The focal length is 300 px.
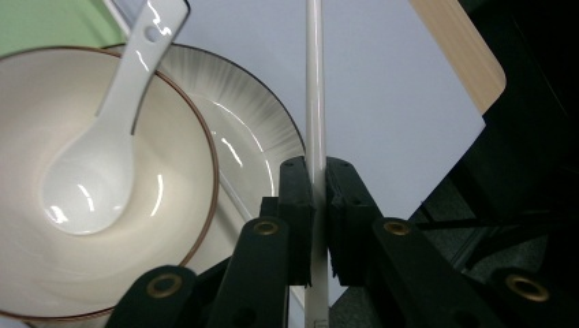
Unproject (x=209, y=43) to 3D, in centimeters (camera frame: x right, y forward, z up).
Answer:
(-6.0, 22.3, 9.1)

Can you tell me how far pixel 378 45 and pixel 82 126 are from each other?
0.24 metres

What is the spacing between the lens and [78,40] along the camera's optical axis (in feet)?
0.63

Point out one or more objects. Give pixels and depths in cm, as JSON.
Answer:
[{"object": "cream bowl", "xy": [164, 226], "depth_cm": 17.8}, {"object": "thin white chopstick", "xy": [314, 82], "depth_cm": 9.4}, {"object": "rimmed white plate", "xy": [256, 137], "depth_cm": 21.1}]

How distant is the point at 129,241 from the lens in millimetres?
174

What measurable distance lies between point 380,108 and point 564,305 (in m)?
0.23

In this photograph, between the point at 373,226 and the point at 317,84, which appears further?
the point at 317,84

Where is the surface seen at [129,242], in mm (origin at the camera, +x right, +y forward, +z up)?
(-94, 174, -46)

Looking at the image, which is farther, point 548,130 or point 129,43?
point 548,130

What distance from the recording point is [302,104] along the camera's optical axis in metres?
0.24

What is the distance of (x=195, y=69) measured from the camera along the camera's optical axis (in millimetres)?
194

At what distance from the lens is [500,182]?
2.032ft

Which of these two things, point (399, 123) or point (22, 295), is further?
point (399, 123)

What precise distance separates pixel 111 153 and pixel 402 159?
223mm

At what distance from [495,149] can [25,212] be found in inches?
29.02

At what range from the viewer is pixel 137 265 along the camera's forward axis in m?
0.17

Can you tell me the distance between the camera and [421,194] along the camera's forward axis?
0.871 feet

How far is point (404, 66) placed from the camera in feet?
0.92
